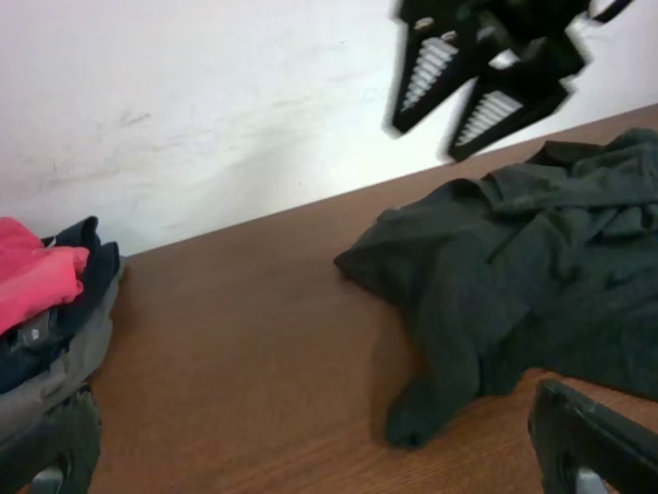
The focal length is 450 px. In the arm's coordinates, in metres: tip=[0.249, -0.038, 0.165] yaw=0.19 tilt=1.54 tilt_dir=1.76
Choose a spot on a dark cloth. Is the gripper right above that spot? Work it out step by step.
Dark cloth: at (565, 266)
Where the gripper would land: below the image
Offset right in the image ≈ 0.173 m
Offset up in the image ≈ 0.233 m
Image right, in the arm's axes = (cos(yaw), sin(yaw)) = (cos(0.19), sin(0.19)) = (0.982, 0.189)
Image up, in the arm's axes = (-sin(yaw), cos(yaw)) = (-0.189, 0.982)
Move = offset right · image right + offset up · image up = 0.173 · (0.982, 0.189) + 0.233 · (-0.189, 0.982) = (0.126, 0.262) m
New position = tip + move = (0.249, -0.038) + (0.126, 0.262) = (0.375, 0.224) m
Distance to move = √(0.126² + 0.262²) = 0.291 m
Lined up (within 0.02 m)? 0.291 ≥ 0.02, so no
